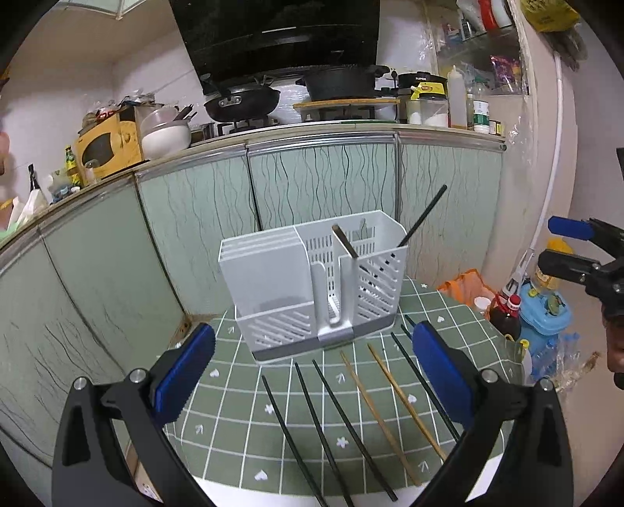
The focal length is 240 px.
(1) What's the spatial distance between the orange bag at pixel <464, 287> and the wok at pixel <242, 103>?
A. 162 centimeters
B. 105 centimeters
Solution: B
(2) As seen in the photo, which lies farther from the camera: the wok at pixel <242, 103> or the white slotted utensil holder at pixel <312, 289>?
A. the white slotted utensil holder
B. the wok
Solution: B
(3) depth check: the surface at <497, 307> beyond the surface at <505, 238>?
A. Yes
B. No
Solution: B
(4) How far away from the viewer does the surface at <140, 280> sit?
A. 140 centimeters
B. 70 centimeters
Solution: B
